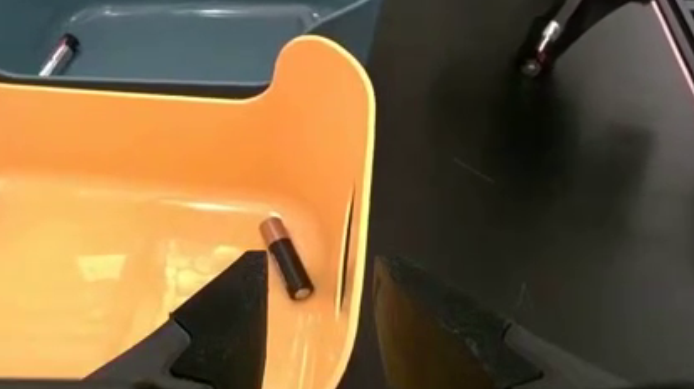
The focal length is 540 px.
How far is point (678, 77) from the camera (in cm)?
41.6
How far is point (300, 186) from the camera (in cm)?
30.6
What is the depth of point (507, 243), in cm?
32.5
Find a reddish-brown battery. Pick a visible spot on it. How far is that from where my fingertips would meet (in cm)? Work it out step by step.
Where the fingertips would meet: at (321, 282), depth: about 11.0 cm
Reddish-brown battery: at (284, 257), depth: about 29.8 cm
Ahead = object depth - fingertip depth = 29.8 - 11.0 = 18.8 cm
Right of the fingertips: about -0.3 cm
Down from the fingertips: about 1.9 cm
Total distance = sqrt(ahead^2 + right^2 + down^2) = sqrt(18.8^2 + (-0.3)^2 + 1.9^2) = 18.9 cm
